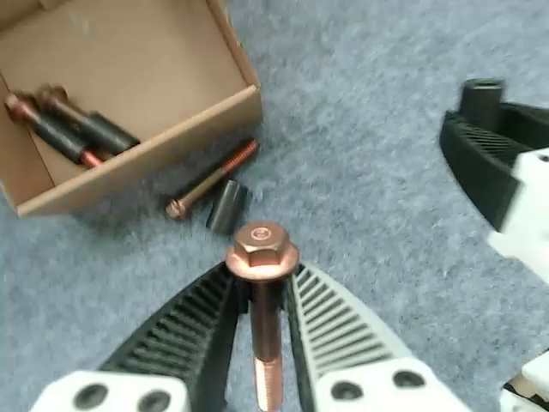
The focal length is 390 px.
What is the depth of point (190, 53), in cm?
26.3
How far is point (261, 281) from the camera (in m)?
0.109
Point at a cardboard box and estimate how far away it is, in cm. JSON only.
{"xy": [160, 66], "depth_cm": 26.3}
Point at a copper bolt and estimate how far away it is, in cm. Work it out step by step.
Location: (177, 209)
Endpoints: (168, 216), (256, 149)
Size in pixels = √((256 - 168)² + (216 - 149)²) = 111 px
Real size ≈ 7.3 cm
Distance = focal length · real size / size in pixels = 390 · 7.3 / 111 = 25.6 cm
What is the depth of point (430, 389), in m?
0.070
